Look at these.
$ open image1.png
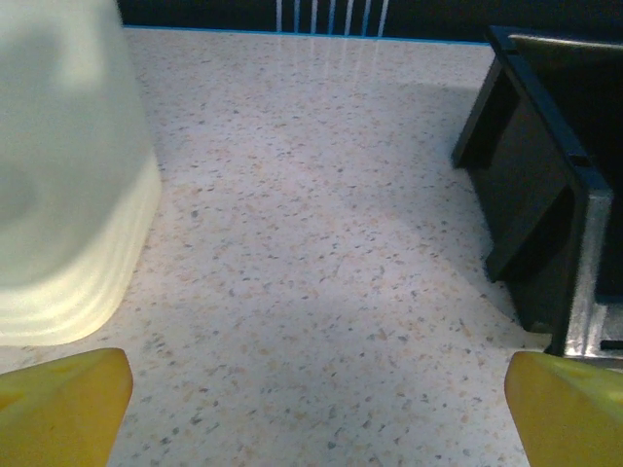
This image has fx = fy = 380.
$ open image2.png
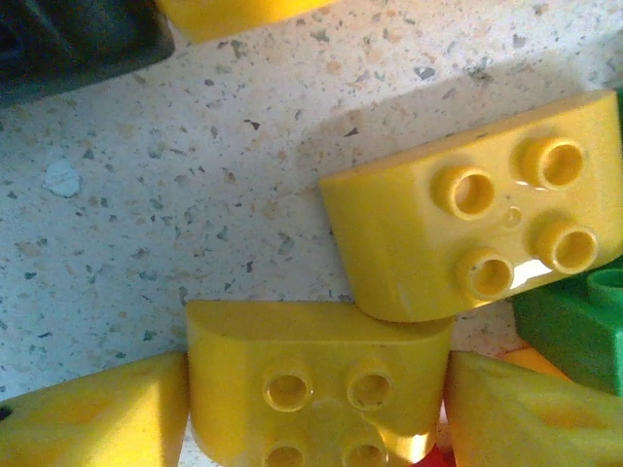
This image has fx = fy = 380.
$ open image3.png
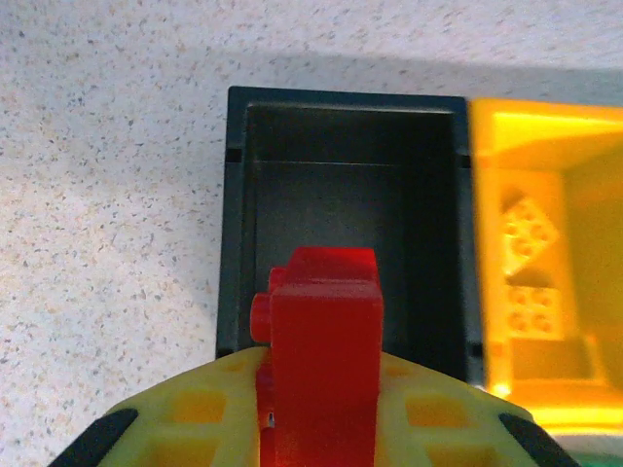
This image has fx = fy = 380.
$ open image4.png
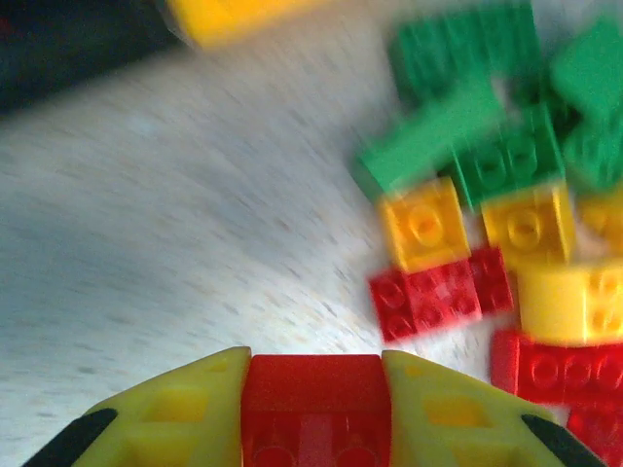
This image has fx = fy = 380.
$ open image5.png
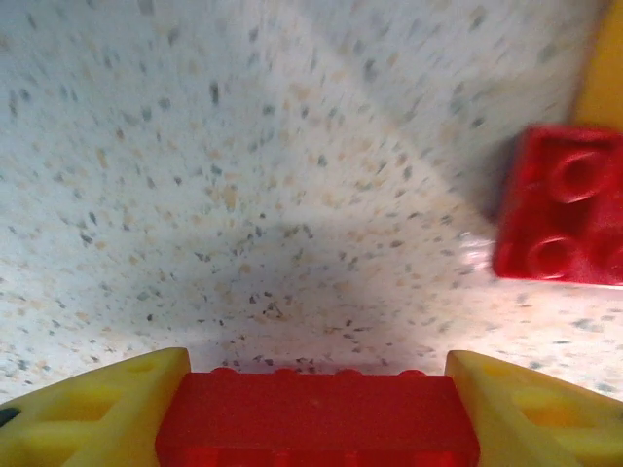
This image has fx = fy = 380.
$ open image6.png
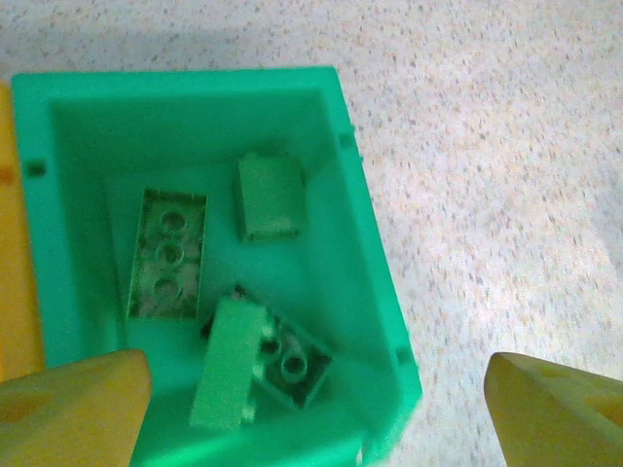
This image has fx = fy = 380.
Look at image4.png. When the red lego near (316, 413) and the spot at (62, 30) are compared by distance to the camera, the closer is the red lego near (316, 413).
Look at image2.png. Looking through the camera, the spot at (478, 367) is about 8 centimeters away.
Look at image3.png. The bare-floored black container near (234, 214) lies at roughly 17 centimeters from the camera.
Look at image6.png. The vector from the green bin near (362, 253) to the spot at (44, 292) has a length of 11 centimeters.
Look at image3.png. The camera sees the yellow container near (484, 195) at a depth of 18 centimeters.
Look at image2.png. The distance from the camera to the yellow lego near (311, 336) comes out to 8 centimeters.
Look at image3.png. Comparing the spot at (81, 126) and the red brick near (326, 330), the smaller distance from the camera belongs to the red brick near (326, 330).
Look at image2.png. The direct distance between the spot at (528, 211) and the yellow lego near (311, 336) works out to 5 centimeters.
